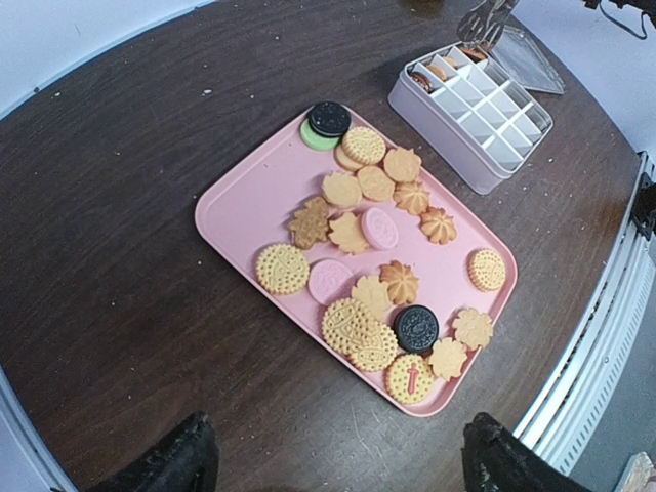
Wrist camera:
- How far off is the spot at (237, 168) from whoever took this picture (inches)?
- Estimated at 12.7 inches.
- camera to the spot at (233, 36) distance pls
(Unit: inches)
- The camera is 15.6 inches from the spot at (233, 36).
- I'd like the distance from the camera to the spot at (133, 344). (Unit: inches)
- Somewhere near 10.4 inches.
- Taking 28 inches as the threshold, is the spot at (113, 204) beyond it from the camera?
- Nope.
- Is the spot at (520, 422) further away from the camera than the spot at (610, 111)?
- Nope.
